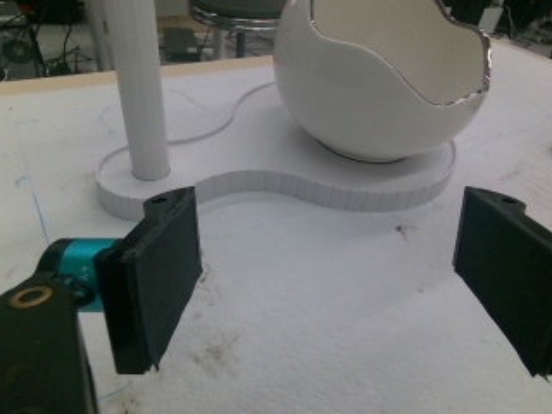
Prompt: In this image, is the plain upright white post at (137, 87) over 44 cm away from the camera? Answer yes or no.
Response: No

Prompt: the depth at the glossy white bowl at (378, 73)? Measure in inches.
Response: 7.1 in

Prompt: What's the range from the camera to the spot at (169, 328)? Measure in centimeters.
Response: 8.6 cm

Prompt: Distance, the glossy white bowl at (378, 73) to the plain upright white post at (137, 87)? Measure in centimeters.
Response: 11.5 cm

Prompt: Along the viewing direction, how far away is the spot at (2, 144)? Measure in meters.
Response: 0.242 m

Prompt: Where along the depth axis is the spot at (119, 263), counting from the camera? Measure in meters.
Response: 0.070 m

